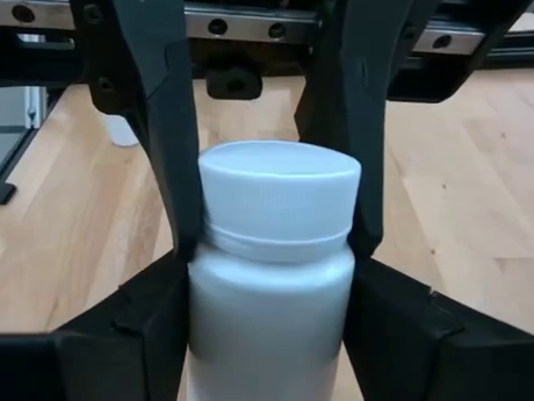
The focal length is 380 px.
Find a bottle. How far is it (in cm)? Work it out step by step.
Position in the image: (272, 265)
Endpoints: (189, 267), (351, 279)
Size in pixels = √((351 - 189)² + (279 - 267)²) = 162 px
Actual size ≈ 3.4 cm
Distance = focal length · actual size / size in pixels = 380 · 3.4 / 162 = 8.0 cm
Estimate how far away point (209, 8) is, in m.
0.111
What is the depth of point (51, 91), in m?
0.514
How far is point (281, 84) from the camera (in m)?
0.500
